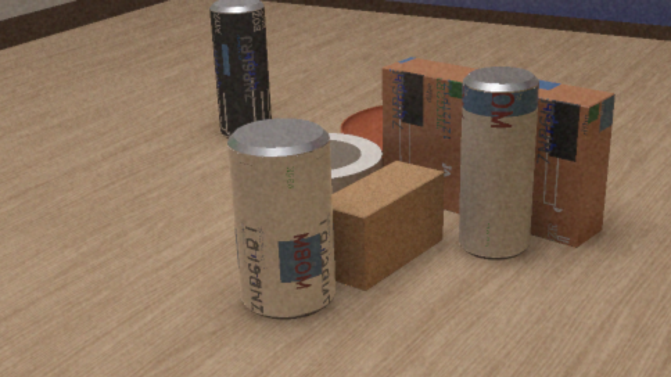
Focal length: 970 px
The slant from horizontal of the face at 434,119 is 90°.
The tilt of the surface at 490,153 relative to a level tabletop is 90°.
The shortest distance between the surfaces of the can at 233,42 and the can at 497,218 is 29.9 centimeters.
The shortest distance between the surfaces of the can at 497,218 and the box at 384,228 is 1.3 centimeters.
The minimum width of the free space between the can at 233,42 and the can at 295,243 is 29.9 centimeters.
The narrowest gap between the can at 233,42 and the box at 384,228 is 25.2 centimeters.
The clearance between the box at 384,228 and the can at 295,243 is 0.5 centimeters.
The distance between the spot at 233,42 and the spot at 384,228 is 33.5 centimeters.
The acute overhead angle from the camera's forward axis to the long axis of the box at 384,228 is 39°.
